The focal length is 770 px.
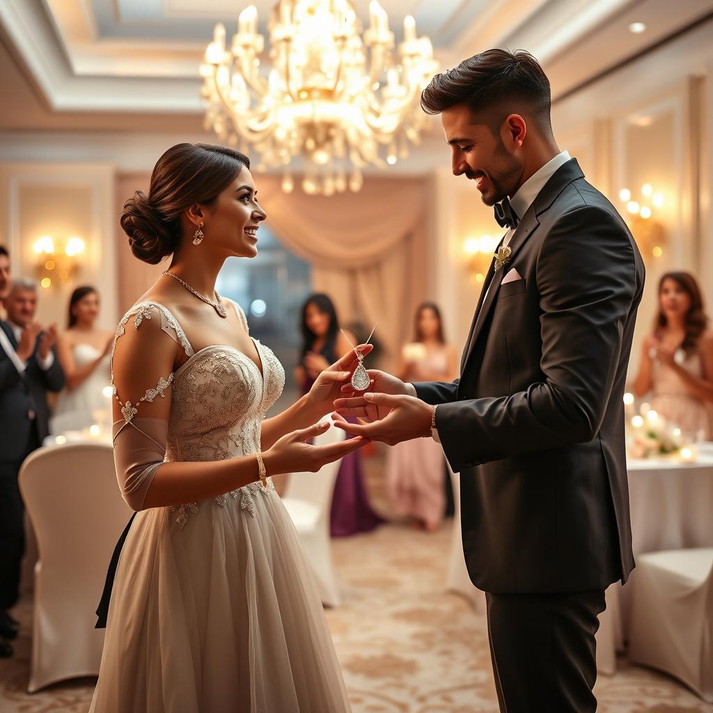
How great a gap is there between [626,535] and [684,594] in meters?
1.80

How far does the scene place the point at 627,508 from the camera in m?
1.75

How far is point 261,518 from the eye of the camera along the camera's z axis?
6.54ft

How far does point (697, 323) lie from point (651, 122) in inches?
70.0

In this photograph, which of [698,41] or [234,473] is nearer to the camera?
[234,473]

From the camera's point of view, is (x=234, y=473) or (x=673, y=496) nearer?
(x=234, y=473)

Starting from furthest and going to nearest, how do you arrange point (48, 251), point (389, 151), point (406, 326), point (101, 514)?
point (406, 326), point (48, 251), point (389, 151), point (101, 514)

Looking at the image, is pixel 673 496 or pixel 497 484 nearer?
pixel 497 484

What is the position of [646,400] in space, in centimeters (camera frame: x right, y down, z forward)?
(197, 30, 523)

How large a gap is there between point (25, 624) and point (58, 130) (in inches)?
205

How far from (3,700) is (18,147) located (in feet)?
19.4

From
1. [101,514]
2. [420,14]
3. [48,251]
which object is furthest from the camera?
[48,251]

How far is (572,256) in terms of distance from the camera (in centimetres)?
151

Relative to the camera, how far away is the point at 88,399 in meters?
5.35

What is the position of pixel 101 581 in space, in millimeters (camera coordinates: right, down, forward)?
(-1078, 952, 3258)

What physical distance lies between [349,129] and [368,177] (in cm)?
379

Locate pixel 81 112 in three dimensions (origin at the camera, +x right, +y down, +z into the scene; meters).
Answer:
(-2.46, -2.18, 6.90)

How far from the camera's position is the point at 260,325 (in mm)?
9242

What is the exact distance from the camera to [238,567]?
1901 mm

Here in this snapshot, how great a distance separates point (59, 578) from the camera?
3.29 meters

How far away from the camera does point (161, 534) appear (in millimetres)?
1897

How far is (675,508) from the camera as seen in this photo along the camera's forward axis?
358cm

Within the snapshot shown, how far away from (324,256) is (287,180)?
3.42m
